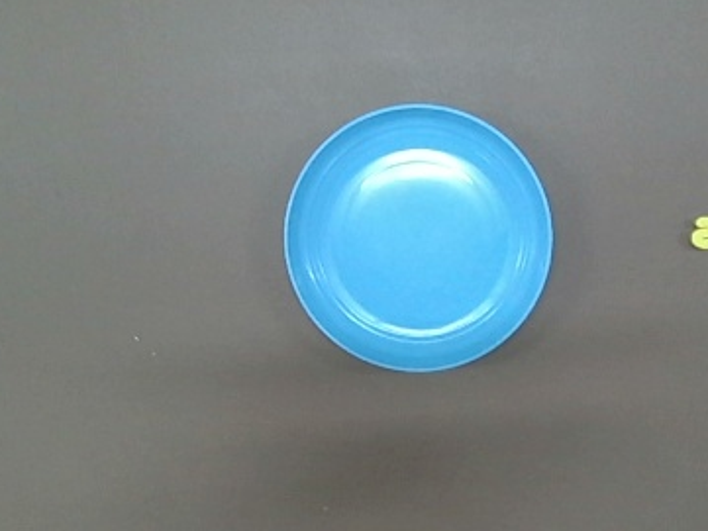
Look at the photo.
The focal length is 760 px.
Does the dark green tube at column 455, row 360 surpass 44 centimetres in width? There isn't a dark green tube in this view.
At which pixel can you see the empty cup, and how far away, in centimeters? I don't see the empty cup anywhere in the frame.
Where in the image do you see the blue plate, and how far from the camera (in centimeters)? column 416, row 236, 57.7 centimetres
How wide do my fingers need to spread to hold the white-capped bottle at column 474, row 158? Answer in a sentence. No white-capped bottle in view, so I can't say.
